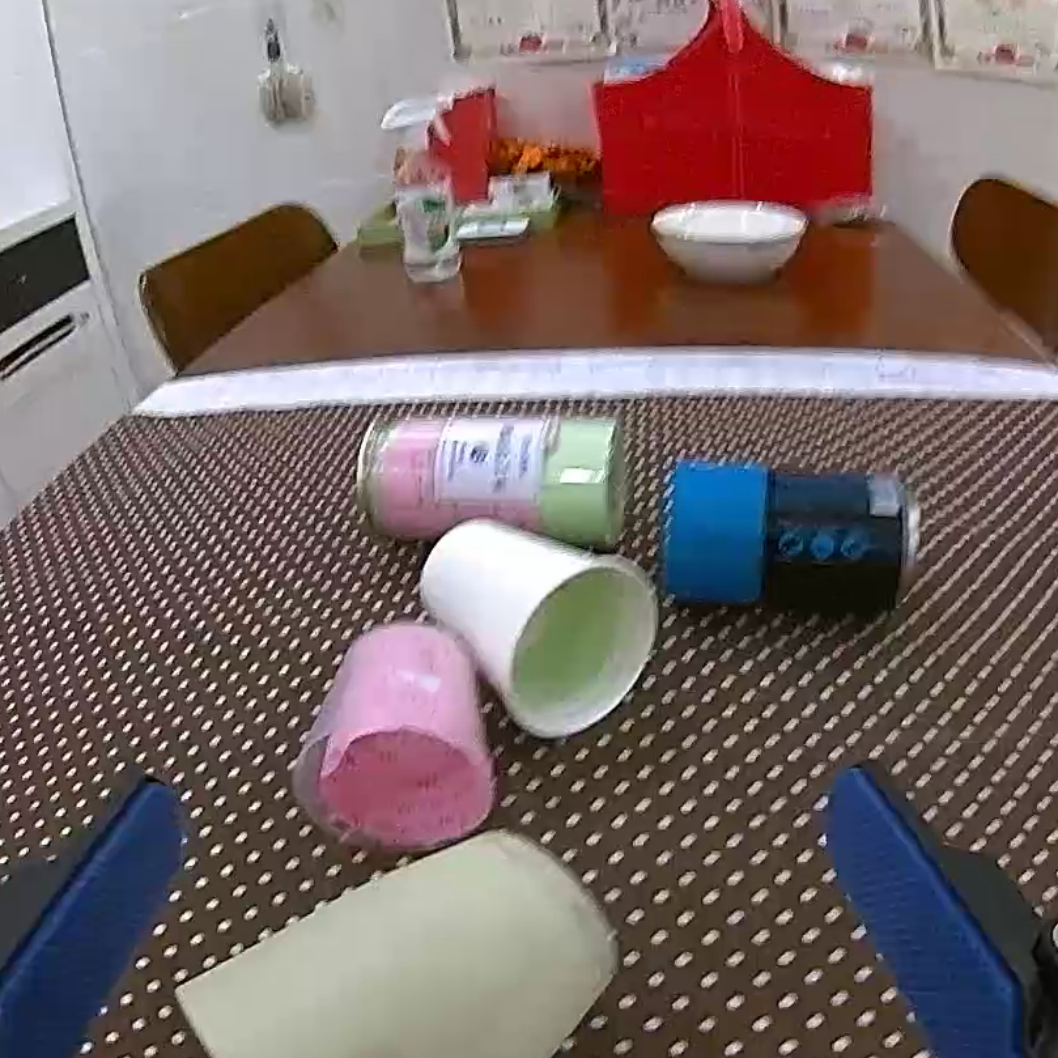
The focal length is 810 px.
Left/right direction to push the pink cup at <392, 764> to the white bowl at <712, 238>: right.
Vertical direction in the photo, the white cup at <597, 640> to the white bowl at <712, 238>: up.
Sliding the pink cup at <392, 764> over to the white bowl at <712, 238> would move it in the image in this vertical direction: up.
